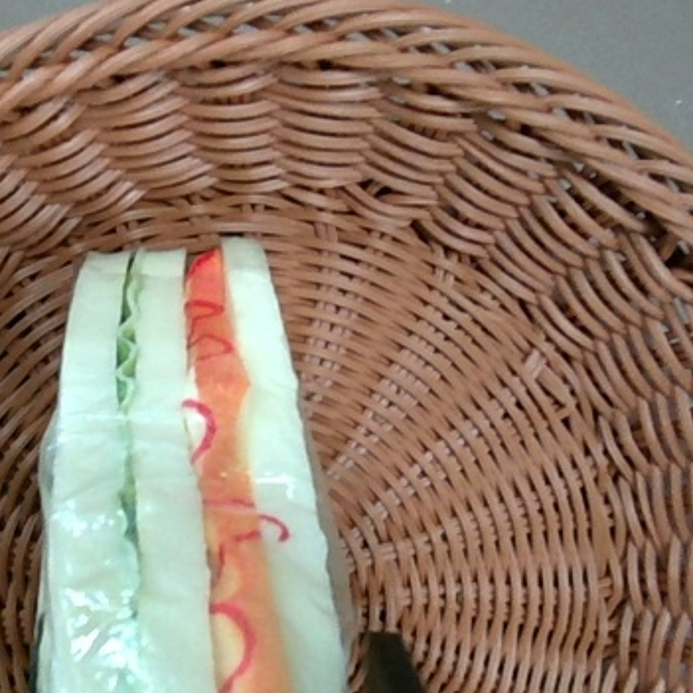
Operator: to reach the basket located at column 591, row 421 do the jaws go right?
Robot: yes
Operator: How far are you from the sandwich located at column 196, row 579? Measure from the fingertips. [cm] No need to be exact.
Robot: About 4 centimetres.
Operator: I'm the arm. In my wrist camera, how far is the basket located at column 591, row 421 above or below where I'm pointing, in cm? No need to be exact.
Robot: 4 centimetres up in the wrist view.
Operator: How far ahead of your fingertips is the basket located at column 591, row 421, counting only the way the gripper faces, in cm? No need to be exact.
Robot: Close to 6 centimetres.
